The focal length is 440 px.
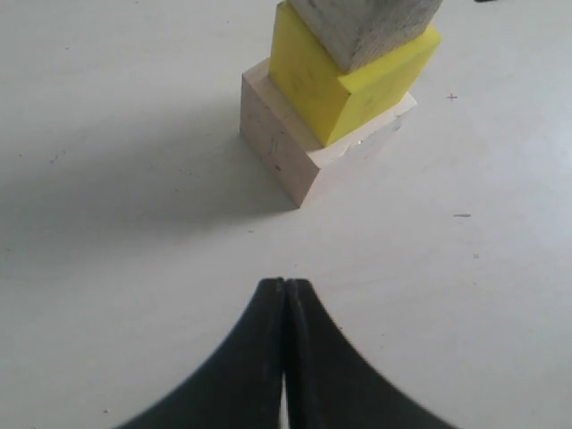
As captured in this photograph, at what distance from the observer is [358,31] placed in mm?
177

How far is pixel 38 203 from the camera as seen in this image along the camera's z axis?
30.6 cm

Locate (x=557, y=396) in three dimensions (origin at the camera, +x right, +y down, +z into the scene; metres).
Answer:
(0.186, 0.138, 0.303)

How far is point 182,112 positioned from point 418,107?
193mm

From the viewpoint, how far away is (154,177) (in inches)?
12.66

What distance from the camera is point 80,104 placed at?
1.098 ft

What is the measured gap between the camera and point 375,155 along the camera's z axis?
13.44 inches

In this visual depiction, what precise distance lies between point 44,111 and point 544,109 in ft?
1.33

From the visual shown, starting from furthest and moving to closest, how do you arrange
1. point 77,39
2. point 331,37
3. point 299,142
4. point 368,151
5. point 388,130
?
point 77,39 → point 368,151 → point 388,130 → point 299,142 → point 331,37

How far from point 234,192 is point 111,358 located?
0.14 m

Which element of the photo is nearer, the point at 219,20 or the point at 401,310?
the point at 401,310

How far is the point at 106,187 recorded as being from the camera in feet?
1.03

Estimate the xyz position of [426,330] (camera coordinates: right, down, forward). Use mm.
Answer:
(99, 94, 308)

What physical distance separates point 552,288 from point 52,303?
35.0cm

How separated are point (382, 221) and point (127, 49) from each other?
243mm

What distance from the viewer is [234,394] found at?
0.218 ft

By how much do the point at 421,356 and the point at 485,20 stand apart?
307 mm

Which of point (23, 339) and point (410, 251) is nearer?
point (23, 339)

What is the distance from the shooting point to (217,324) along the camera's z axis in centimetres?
29.2

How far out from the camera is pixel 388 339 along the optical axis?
0.992 feet

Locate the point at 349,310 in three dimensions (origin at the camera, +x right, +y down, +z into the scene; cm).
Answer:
(4.5, 8.0, 30.6)

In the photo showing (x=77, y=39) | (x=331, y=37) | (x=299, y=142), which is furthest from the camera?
(x=77, y=39)

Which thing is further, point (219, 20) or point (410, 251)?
point (219, 20)
